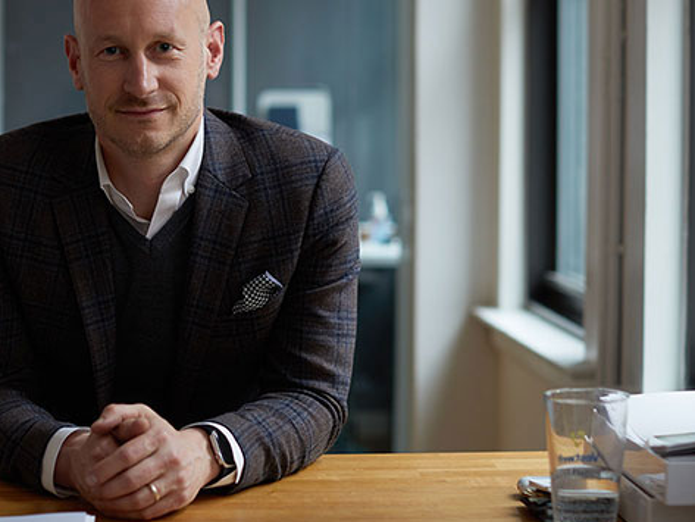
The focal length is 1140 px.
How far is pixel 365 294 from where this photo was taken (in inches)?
152

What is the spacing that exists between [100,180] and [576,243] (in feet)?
5.91

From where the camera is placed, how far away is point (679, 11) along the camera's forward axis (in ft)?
7.23

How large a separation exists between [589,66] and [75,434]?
1521mm

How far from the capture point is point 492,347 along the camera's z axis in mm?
3451

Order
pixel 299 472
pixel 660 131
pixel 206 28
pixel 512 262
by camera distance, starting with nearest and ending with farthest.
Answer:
pixel 299 472 → pixel 206 28 → pixel 660 131 → pixel 512 262

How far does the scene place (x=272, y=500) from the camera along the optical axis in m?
1.37

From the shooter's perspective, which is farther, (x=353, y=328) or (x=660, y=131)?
(x=660, y=131)

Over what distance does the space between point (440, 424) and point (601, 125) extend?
1.33 meters

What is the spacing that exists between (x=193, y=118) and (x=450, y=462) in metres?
0.64

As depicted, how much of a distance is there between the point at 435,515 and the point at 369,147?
2.63 m

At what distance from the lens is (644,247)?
224 cm

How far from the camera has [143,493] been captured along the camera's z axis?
128 cm

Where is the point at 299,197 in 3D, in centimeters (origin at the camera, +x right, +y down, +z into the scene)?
(-7, -10, 173)

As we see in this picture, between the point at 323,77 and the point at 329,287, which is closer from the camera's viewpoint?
the point at 329,287

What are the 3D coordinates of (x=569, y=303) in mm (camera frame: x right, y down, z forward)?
(600, 115, 3147)

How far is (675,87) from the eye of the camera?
7.25 ft

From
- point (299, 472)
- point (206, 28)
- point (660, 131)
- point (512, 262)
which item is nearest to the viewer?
point (299, 472)

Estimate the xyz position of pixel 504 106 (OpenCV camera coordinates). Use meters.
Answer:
(0.46, -0.45, 3.37)

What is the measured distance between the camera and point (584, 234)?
312cm

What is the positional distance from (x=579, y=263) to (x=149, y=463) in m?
2.09

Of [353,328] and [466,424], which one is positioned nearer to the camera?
[353,328]

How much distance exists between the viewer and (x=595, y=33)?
8.08 ft
